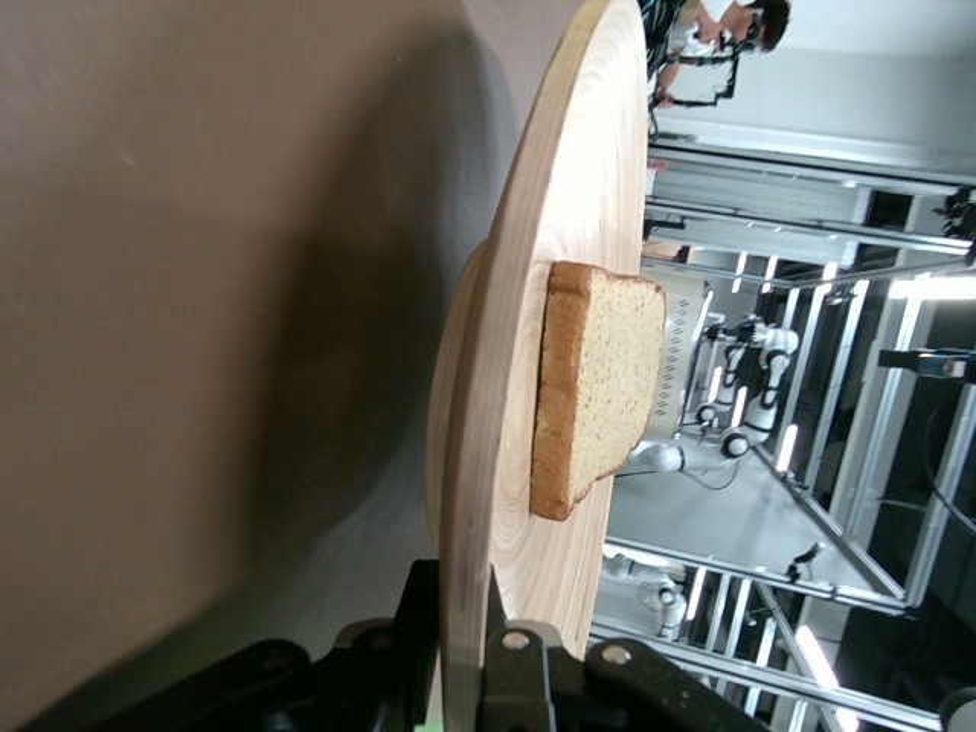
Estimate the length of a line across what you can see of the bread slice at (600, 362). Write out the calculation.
Real size ≈ 7.5 cm
Edges: (586, 495), (610, 274)
Apparent size = sqrt((610 - 586)^2 + (495 - 274)^2) = 222 px
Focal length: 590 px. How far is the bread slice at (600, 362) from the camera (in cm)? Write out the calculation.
Distance = focal length * real size / apparent size = 590 * 7.5 / 222 = 19.9 cm
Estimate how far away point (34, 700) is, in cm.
8.7
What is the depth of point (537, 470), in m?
0.184
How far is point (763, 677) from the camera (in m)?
1.398
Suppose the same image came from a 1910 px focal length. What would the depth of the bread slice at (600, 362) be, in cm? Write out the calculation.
Distance = focal length * real size / apparent size = 1910 * 7.5 / 222 = 64.5 cm
